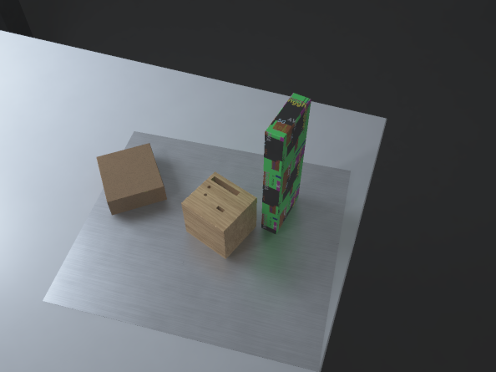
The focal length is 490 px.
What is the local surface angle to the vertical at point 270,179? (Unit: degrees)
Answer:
0
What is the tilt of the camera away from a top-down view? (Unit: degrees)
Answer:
38
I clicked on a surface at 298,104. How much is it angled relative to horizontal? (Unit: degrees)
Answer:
0
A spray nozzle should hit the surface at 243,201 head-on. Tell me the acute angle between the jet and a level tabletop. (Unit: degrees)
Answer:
90
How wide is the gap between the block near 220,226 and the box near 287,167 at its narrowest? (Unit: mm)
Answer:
8
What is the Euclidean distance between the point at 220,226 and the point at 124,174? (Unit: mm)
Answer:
206
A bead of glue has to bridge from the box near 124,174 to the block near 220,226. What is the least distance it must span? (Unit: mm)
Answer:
65
